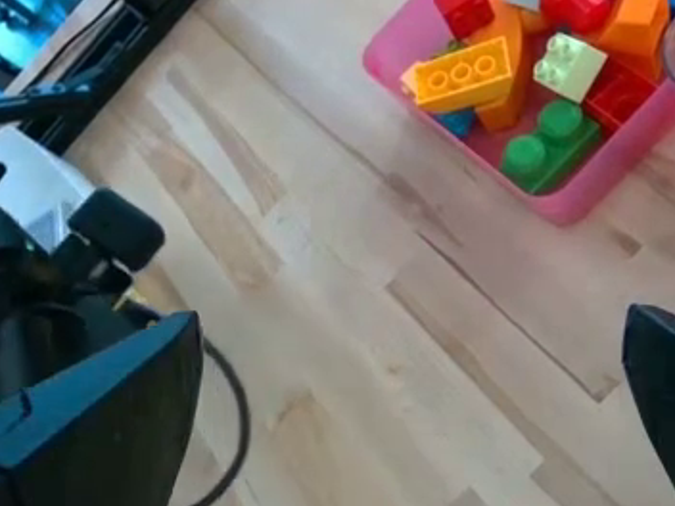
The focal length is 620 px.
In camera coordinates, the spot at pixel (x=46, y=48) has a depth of 31.0 inches.
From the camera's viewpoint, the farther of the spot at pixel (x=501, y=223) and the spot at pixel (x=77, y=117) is the spot at pixel (x=77, y=117).
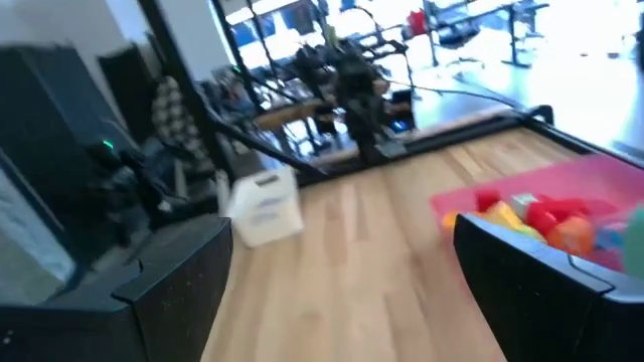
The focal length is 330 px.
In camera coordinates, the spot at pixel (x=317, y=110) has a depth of 24.6 inches.
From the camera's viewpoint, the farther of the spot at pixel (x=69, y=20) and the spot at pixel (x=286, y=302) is the spot at pixel (x=69, y=20).
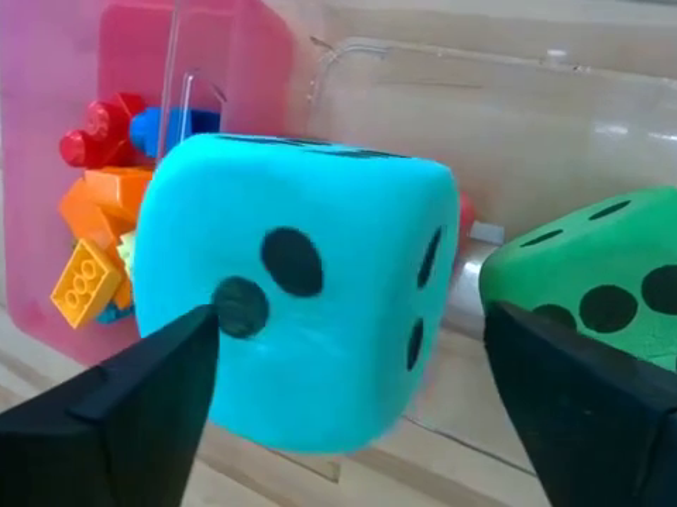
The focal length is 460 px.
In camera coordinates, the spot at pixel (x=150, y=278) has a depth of 5.1 inches.
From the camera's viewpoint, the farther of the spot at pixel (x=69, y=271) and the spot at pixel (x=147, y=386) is the spot at pixel (x=69, y=271).
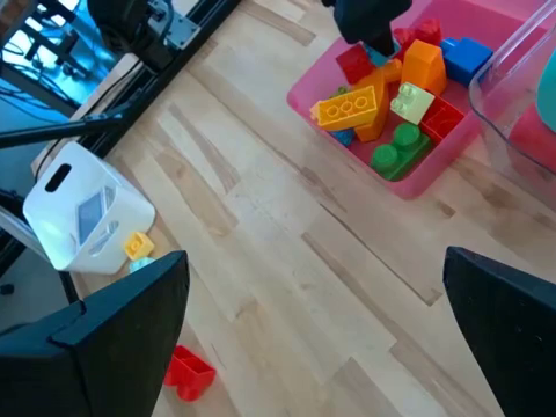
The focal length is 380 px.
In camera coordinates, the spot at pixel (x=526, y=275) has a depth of 3.4 inches.
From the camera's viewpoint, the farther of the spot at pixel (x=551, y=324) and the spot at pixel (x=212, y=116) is the spot at pixel (x=212, y=116).
